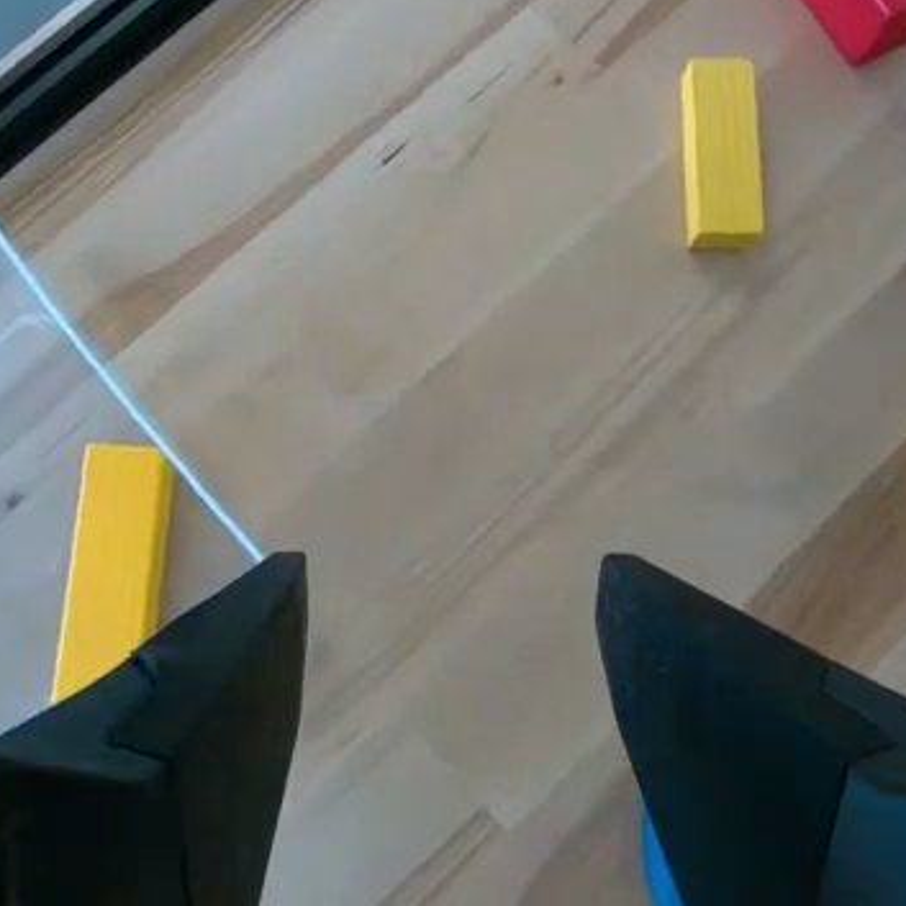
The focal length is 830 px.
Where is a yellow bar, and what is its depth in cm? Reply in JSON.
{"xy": [111, 571], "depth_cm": 28.5}
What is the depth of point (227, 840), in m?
0.068
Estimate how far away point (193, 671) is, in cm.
7.2
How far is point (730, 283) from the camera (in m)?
0.311
